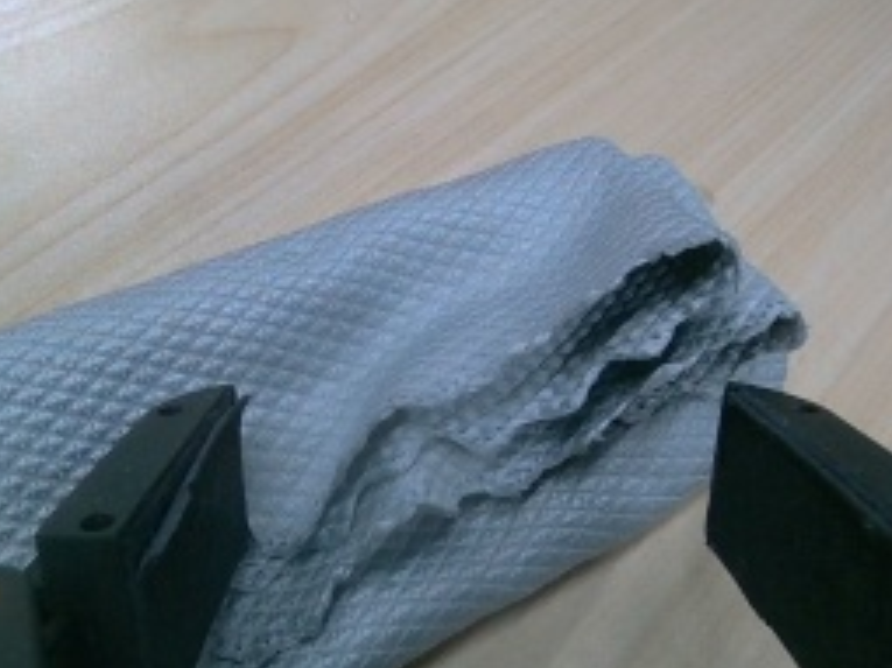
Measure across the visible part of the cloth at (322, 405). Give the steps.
Actual size: about 6.5 cm
Edge pixels: (269, 243), (407, 661)
Apparent size = sqrt((407 - 269)^2 + (661 - 243)^2) = 440 px
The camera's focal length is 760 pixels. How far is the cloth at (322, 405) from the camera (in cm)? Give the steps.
Depth = focal length * actual size / apparent size = 760 * 6.5 / 440 = 11.2 cm
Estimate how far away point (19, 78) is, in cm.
14.5
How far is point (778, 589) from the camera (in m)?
0.083
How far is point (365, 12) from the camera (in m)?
0.170
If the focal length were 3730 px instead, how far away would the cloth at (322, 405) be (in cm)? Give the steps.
Depth = focal length * actual size / apparent size = 3730 * 6.5 / 440 = 55.1 cm
